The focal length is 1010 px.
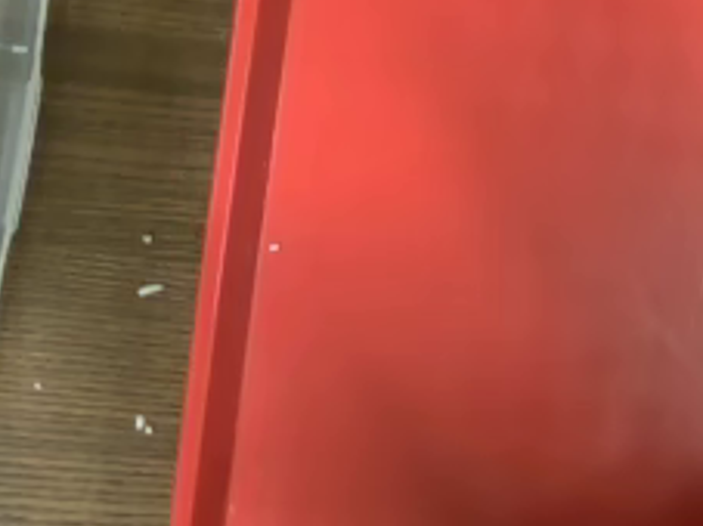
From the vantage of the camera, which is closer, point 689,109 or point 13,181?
point 13,181

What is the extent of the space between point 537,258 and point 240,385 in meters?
0.087

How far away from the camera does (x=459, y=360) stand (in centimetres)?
27.6

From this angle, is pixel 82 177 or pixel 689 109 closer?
pixel 82 177

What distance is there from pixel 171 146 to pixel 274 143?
0.082 ft

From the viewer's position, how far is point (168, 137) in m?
0.251

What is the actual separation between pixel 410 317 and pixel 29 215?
0.099m

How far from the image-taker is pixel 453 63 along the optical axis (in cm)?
26.1

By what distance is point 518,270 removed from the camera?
0.275 m

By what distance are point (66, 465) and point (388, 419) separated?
8.3cm

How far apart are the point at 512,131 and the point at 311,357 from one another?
0.263 feet

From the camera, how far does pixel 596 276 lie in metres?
0.280

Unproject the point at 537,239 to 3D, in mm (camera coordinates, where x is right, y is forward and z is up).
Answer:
(51, 274, 7)

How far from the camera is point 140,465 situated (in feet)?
0.865

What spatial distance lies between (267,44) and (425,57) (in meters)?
0.042

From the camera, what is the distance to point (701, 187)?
0.283 m

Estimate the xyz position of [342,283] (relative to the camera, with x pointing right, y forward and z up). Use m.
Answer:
(-0.002, 0.264, -0.005)

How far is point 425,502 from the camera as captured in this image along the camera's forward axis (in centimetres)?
28.0

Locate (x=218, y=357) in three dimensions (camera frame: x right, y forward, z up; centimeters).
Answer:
(-3.2, 25.2, -2.3)

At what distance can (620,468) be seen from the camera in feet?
0.960
